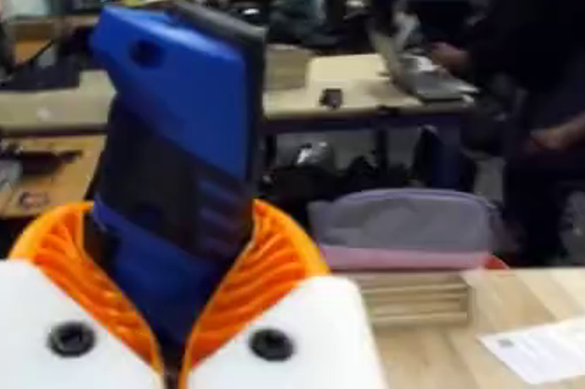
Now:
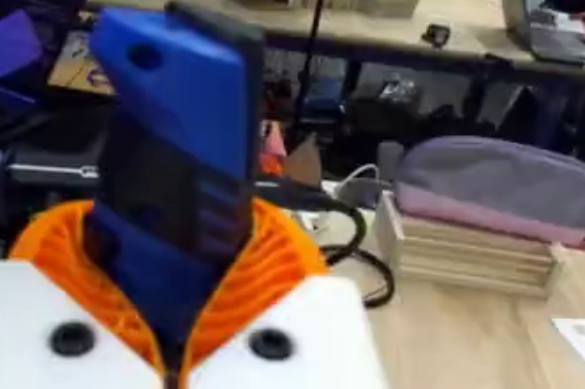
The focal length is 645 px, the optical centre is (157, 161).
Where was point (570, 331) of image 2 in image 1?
[495, 347]
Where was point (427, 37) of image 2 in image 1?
[324, 101]
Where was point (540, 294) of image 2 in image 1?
[464, 319]
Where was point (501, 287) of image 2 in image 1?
[429, 320]
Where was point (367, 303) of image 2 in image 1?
hidden
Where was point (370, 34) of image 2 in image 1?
[274, 107]
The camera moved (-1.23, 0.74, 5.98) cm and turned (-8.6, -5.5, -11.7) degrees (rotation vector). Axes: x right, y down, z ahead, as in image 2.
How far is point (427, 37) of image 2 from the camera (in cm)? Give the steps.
Same point in image 1: (324, 101)
Lens distortion: small
With the camera's turn undone = (324, 101) rotated by (8.6, 5.5, 11.7) degrees = (416, 42)
Parallax in x = 416 - 427 = -11 px
Pixels from centre = 416 - 157 = 259 px
Depth = (focal length * move right - pixels from centre * move ahead) / parallax = (645 * (-1.23) - 259 * 5.98) / (-11) = (-793.35 - 1548.82) / (-11) = -2342.17 / (-11) = 212.9 cm
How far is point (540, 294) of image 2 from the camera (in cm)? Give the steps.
Same point in image 1: (464, 319)
Lens distortion: small
With the camera's turn undone = (464, 319) rotated by (8.6, 5.5, 11.7) degrees = (502, 291)
Parallax in x = 502 - 540 = -38 px
Pixels from centre = 502 - 157 = 345 px
Depth = (focal length * move right - pixels from centre * move ahead) / parallax = (645 * (-1.23) - 345 * 5.98) / (-38) = (-793.35 - 2063.1) / (-38) = -2856.45 / (-38) = 75.2 cm
